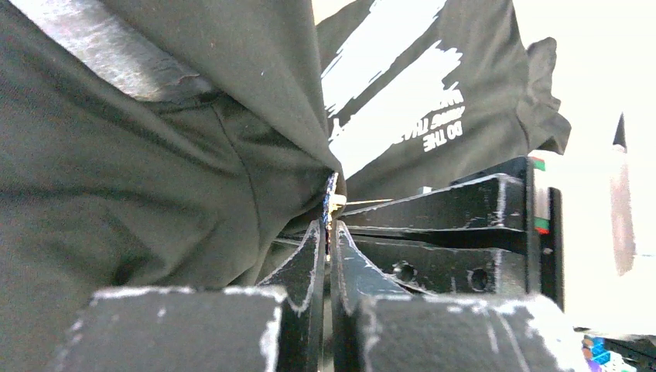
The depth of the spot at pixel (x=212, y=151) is 168 mm.
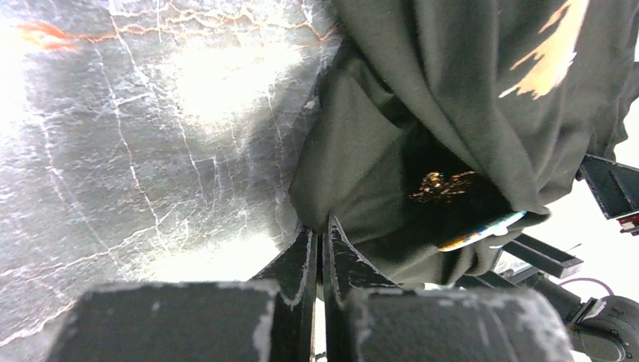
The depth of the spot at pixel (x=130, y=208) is 111 mm.
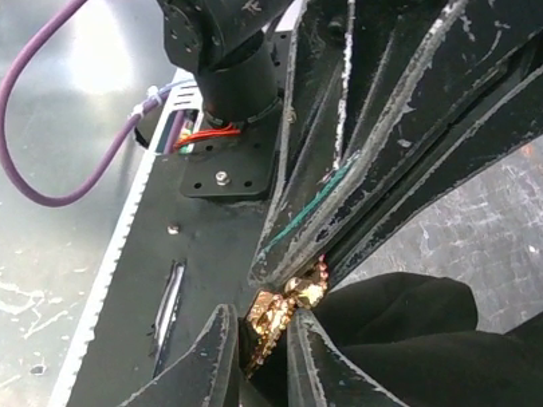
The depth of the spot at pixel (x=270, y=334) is 133 mm.
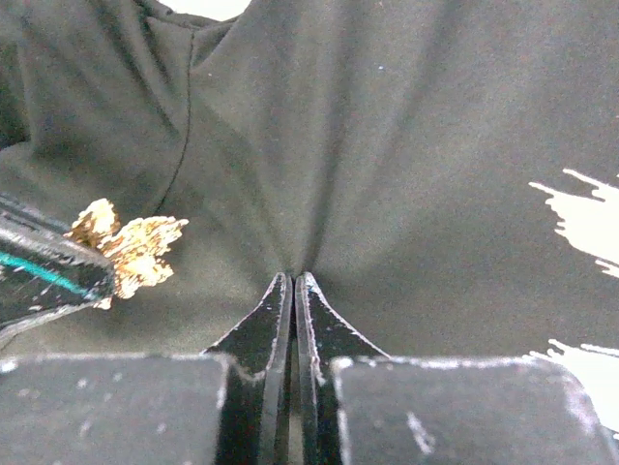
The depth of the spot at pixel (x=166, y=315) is 155 mm.
